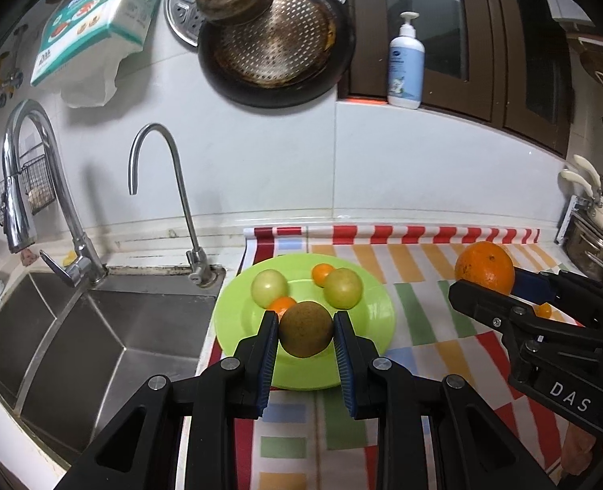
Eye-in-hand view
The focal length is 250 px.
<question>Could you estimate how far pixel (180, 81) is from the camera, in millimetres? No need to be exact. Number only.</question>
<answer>297</answer>
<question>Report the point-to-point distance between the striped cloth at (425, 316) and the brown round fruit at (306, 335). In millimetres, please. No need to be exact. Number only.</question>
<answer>253</answer>
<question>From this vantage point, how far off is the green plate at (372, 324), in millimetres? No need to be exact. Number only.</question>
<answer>273</answer>
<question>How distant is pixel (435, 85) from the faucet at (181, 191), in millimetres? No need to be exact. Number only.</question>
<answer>493</answer>
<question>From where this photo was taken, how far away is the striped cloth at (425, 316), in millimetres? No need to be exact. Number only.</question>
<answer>292</answer>
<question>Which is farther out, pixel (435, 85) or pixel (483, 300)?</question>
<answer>pixel (435, 85)</answer>
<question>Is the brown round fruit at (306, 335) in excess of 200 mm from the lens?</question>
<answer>no</answer>
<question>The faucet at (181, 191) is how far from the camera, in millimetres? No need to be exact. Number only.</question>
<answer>305</answer>
